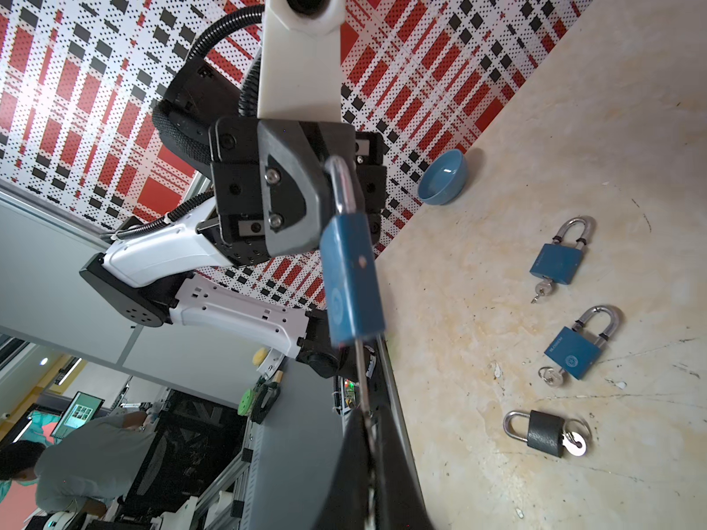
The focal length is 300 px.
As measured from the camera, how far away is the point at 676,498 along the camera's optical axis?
0.200m

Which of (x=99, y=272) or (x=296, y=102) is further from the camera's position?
(x=99, y=272)

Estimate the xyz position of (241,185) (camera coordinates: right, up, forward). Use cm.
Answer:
(-6.1, 4.1, 16.6)

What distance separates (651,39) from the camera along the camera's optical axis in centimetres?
38.0

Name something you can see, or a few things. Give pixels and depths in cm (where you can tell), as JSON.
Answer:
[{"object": "blue padlock", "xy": [351, 284], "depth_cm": 8.2}, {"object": "key", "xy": [361, 371]}]

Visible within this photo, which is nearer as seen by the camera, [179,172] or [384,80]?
[384,80]

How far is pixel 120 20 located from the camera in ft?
1.728

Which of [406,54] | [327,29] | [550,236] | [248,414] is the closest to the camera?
[327,29]

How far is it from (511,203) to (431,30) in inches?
14.87

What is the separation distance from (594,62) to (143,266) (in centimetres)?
70.2

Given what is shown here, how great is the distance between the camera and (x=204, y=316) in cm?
44.3

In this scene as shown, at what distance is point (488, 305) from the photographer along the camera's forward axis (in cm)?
40.4

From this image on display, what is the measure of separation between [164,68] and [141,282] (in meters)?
0.416

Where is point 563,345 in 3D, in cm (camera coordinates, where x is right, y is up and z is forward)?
(21.1, -7.5, 29.0)

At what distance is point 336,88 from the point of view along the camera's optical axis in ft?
0.556

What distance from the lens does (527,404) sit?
1.008ft

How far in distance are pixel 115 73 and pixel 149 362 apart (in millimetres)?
747

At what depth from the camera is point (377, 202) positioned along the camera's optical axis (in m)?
0.192
